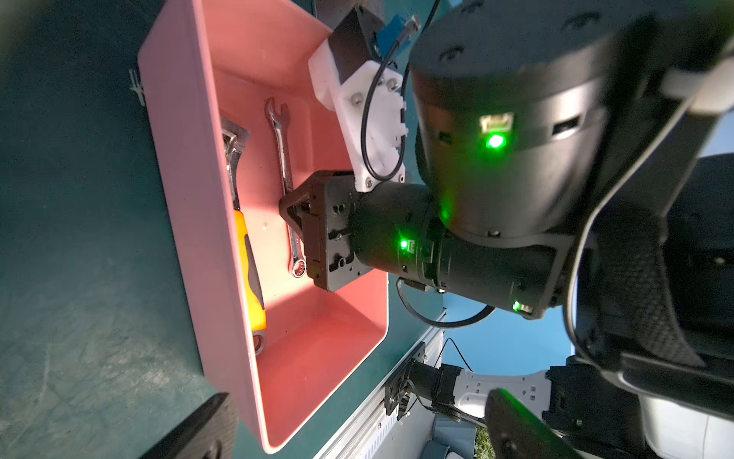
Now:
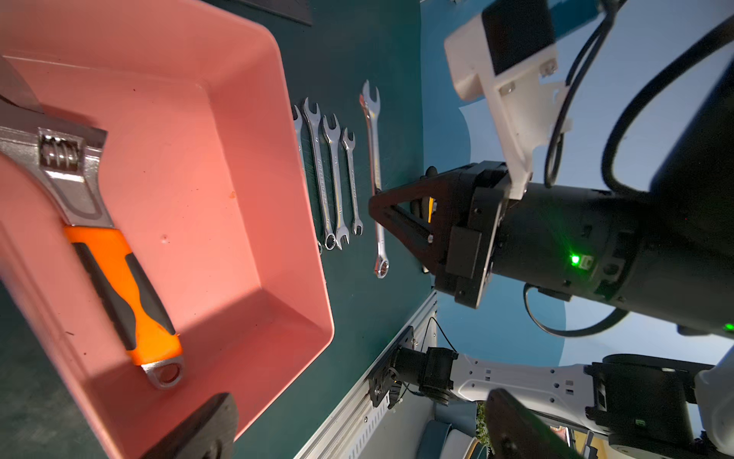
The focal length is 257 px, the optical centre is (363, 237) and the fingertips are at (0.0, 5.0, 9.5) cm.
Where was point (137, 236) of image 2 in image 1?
[250, 220]
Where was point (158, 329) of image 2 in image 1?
[255, 302]
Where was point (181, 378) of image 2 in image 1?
[262, 348]
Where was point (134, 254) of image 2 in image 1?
[248, 235]
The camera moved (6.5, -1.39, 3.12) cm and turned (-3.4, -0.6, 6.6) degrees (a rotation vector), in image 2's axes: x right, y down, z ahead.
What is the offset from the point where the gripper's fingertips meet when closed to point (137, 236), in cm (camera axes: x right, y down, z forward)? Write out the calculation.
In image 1: (250, 220)
Lens distortion: small
Corrected for the turn = (250, 220) rotated by (3.4, 0.6, -6.6) degrees = (251, 218)
Disparity in x = 251 - 137 = 114 px
Pixels from centre = 251 - 363 = -112 px
Depth = (focal length * move right - pixels from centre * move ahead) / disparity = (257 * 6.5 - (-112) * 3.12) / 114 = (1670.5 - (-349.44)) / 114 = 2019.94 / 114 = 17.7 cm
Right of the camera = (x - centre x) * depth / focal length = (137 - 363) * 17.7 / 257 = -15.6 cm
Down from the camera = (y - centre y) * depth / focal length = (236 - 237) * 17.7 / 257 = -0.1 cm
From the fingertips = (right, down, depth) - fingertips = (-15.6, -0.1, 17.7) - (0.0, 5.0, 9.5) = (-15.6, -5.1, 8.2) cm
If I closed now, would that point be between the fingertips? no
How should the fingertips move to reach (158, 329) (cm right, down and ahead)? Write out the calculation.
In image 1: (255, 302)
Lens distortion: small
Corrected for the turn = (255, 302) rotated by (3.4, 0.6, -6.6) degrees = (267, 297)
Disparity in x = 267 - 158 = 109 px
Pixels from centre = 267 - 363 = -96 px
Depth = (focal length * move right - pixels from centre * move ahead) / disparity = (257 * 6.5 - (-96) * 3.12) / 109 = (1670.5 - (-299.52)) / 109 = 1970.02 / 109 = 18.1 cm
Right of the camera: about -14.5 cm
Down from the camera: about 6.1 cm
From the fingertips = (right, down, depth) - fingertips = (-14.5, 6.1, 18.1) - (0.0, 5.0, 9.5) = (-14.5, 1.1, 8.6) cm
If I closed now, would that point be between the fingertips? no
